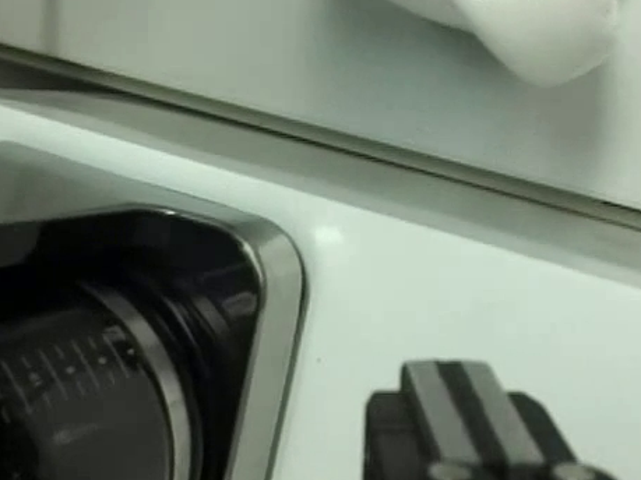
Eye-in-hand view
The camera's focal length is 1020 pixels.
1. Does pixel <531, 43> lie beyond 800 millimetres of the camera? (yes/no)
no
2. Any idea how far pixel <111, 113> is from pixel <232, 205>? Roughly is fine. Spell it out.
one hundred fifty-eight millimetres
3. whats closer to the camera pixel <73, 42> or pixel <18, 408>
pixel <18, 408>
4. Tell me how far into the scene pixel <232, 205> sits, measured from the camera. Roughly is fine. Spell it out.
four hundred eighty-five millimetres
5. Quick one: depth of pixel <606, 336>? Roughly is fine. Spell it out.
four hundred twelve millimetres
